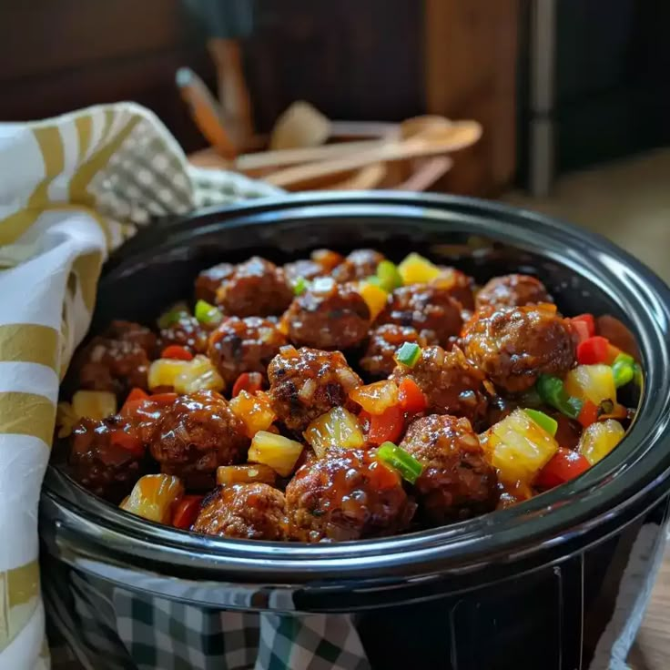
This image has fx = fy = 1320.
How wide is the pineapple chunk at pixel [519, 448], so I know how far to open the claw?
0.027 m.
Camera-wise, the pineapple chunk at pixel [519, 448] or the wooden spoon at pixel [385, 154], which is closer?
The pineapple chunk.
Can you estimate how long the brown meatball at pixel [346, 499] is?
0.044 m.
Please report the distance between the lens and the food in pot at pixel [343, 400].
0.524 m.
The red bell pepper piece at pixel [562, 468] — depth?
0.500 m.
